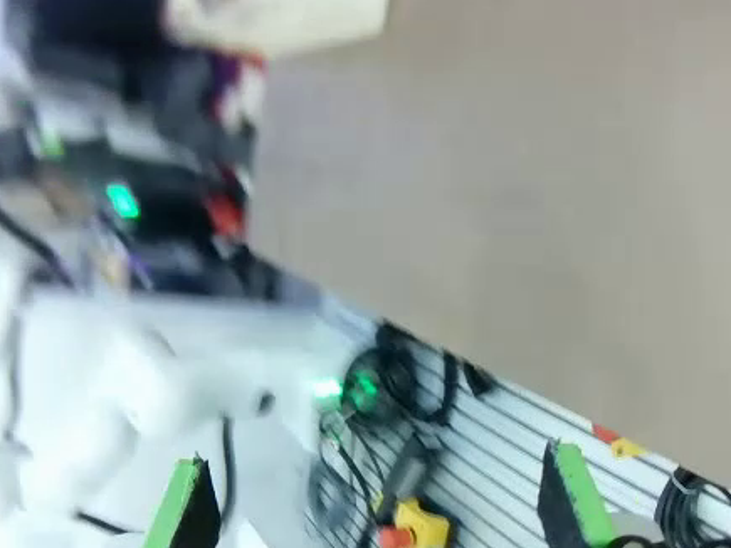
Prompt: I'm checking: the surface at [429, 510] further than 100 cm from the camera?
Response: no

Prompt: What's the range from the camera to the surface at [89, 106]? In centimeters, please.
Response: Somewhere near 170.0 cm.

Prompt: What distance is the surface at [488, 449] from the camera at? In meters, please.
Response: Estimated at 0.763 m.

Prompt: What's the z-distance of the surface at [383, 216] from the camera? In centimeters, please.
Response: I'd say 75.2 cm.

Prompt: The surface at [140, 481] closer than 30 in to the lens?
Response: no

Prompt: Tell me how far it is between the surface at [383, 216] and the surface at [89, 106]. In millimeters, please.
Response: Around 1359 mm, point to point.

